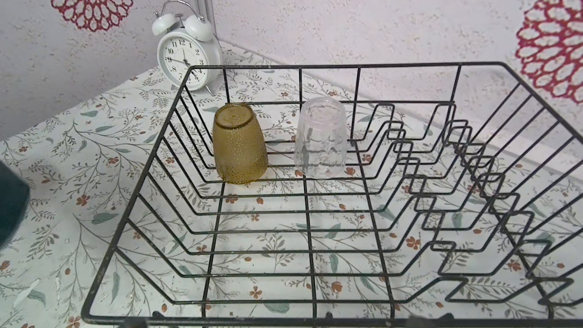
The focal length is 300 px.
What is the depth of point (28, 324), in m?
0.31
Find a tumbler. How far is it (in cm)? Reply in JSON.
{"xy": [239, 144], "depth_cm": 37.4}
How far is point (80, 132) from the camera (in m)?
0.53
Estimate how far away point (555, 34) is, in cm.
40.1
